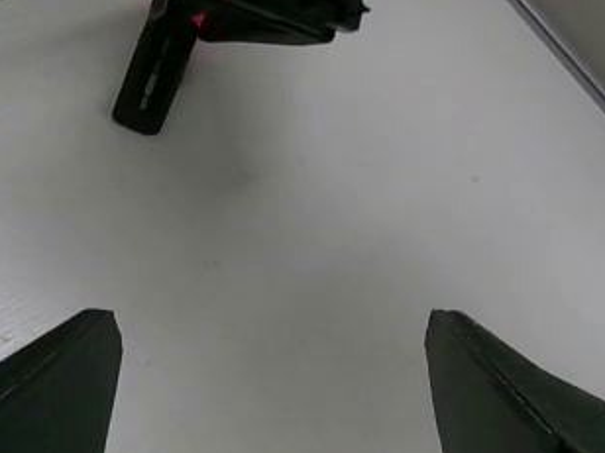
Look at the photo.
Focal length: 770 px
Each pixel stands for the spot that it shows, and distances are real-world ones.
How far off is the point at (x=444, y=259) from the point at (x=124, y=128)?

Straight line: 18.8 centimeters.

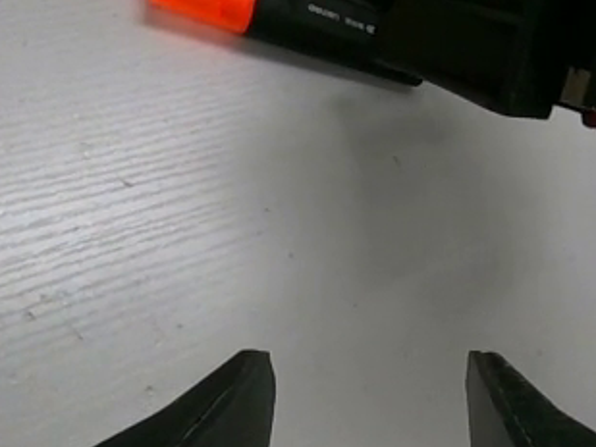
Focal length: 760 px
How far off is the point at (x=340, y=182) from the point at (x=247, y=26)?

Straight line: 6.2 centimeters.

